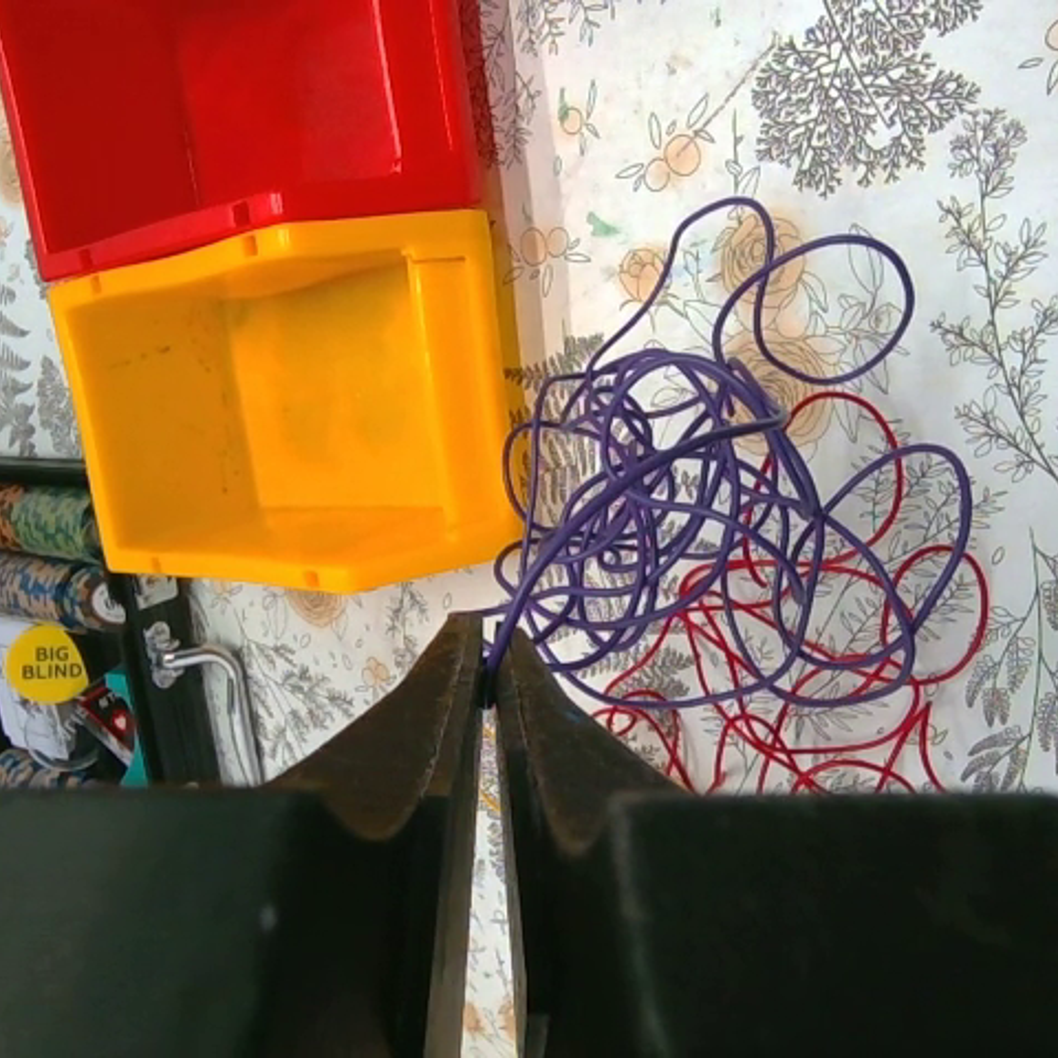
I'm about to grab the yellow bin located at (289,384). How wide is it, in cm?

11.7 cm

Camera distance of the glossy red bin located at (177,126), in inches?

14.9 in

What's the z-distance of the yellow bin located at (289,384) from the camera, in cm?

38.9 cm

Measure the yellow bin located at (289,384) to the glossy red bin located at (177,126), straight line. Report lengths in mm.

123 mm

